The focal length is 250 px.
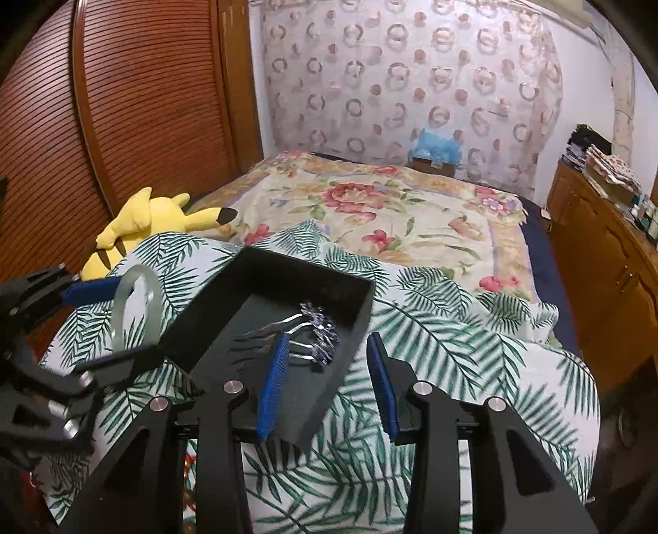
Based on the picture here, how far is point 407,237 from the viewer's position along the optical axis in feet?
2.584

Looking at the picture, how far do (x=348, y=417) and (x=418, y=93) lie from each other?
1946mm

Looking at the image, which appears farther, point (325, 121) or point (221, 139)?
point (325, 121)

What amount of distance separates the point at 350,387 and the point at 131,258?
1.272 ft

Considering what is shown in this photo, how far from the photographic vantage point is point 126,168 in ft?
2.132

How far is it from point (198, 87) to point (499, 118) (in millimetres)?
1838

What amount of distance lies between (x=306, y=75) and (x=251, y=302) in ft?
6.734

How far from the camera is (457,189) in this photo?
3.354 ft

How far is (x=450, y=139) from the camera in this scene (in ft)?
4.850

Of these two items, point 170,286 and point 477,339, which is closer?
point 477,339

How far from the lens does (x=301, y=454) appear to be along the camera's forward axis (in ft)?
0.489

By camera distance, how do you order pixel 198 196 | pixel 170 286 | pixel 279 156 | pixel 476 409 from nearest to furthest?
pixel 476 409, pixel 170 286, pixel 198 196, pixel 279 156

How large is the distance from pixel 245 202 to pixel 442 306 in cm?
79.8

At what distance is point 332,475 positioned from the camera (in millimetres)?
137

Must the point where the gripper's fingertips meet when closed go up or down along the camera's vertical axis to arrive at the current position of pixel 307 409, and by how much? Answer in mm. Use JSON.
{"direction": "down", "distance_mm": 63}

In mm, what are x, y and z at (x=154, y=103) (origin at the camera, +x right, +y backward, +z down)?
(-679, -638, -684)

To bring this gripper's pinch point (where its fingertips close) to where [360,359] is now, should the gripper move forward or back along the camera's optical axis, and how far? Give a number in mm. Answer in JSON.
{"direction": "forward", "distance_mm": 74}

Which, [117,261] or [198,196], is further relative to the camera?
[198,196]

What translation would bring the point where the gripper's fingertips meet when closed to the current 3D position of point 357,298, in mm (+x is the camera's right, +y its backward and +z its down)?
(22, -69, -20)

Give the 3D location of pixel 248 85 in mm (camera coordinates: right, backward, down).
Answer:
(-657, -1573, -1585)

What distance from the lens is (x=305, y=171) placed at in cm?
119.5

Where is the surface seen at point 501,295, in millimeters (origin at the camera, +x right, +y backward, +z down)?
(404, -488, 43)

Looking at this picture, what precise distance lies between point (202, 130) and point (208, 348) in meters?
1.144

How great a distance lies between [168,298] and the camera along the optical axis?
10.32 inches

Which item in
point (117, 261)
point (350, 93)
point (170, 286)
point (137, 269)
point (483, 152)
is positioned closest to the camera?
point (137, 269)

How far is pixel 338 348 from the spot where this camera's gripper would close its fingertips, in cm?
7.7

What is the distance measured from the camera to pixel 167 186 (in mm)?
871
